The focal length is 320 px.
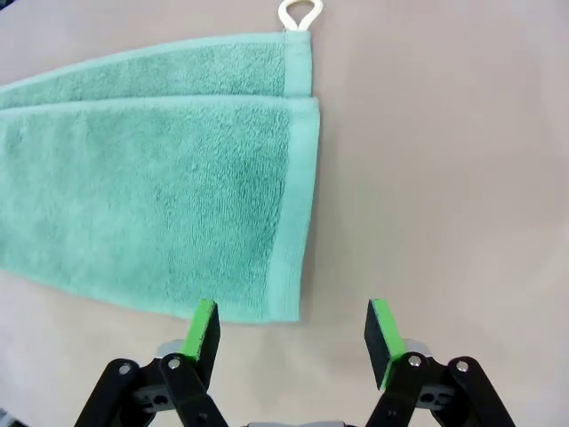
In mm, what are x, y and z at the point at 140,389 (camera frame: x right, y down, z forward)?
(-47, 54, 86)

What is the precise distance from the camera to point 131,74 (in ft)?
0.63

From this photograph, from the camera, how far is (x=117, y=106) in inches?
7.81

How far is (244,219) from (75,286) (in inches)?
6.94

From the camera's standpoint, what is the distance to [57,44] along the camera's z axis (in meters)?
0.19

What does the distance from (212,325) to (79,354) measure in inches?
9.87

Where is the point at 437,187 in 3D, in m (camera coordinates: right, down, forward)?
(0.098, -0.022, 0.191)

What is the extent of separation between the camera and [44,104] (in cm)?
20.4

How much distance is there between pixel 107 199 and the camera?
217mm

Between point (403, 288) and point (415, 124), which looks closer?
point (415, 124)

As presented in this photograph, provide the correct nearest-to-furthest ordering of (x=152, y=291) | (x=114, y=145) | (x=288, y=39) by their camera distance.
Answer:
1. (x=288, y=39)
2. (x=114, y=145)
3. (x=152, y=291)

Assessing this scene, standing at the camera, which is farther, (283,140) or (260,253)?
(260,253)

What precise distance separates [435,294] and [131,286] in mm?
231

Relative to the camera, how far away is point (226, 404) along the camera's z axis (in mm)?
255

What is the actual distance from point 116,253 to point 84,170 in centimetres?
7.0

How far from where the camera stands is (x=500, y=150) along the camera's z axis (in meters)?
0.18

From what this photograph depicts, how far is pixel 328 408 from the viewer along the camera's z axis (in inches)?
9.61

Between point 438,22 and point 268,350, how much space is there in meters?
0.26

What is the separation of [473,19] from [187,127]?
0.21m

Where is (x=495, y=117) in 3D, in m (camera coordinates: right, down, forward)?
(0.140, -0.070, 0.175)

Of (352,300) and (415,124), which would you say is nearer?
(415,124)

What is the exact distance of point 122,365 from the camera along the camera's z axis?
3.63 inches

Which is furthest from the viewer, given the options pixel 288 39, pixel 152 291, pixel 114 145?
pixel 152 291
